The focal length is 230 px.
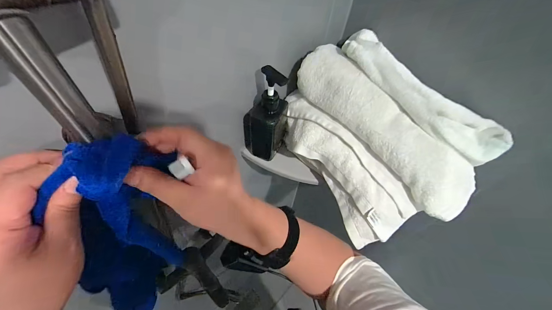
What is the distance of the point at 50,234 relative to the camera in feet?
0.556

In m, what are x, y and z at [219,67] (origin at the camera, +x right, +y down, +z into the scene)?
(-0.090, -0.140, 0.371)

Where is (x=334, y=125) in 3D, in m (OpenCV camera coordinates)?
(0.098, -0.049, 0.389)

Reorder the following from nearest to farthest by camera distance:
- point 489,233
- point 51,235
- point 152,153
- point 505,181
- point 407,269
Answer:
point 51,235
point 152,153
point 489,233
point 505,181
point 407,269

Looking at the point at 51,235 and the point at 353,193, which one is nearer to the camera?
the point at 51,235

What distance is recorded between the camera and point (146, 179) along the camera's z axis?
0.645ft

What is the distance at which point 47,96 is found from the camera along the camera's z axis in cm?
14.7

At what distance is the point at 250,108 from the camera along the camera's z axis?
413 mm

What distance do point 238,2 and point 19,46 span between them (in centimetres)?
29.6

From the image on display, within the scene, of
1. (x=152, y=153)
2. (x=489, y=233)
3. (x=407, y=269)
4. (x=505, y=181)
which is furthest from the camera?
(x=407, y=269)

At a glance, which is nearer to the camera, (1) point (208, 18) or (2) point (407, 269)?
(1) point (208, 18)

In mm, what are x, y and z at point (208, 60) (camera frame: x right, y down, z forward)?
(-106, -149, 364)

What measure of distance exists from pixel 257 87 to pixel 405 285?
0.505 m

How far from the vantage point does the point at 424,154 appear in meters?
0.353

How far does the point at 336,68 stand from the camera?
382 millimetres

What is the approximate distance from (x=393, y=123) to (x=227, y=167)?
0.277 m

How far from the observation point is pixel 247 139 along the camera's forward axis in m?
0.451

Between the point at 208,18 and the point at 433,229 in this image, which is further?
the point at 433,229

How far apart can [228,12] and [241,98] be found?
0.128 meters

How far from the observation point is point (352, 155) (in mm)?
376

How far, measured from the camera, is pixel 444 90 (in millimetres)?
491

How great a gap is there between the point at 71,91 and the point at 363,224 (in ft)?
1.285

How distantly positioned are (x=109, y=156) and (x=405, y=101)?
38.8 cm
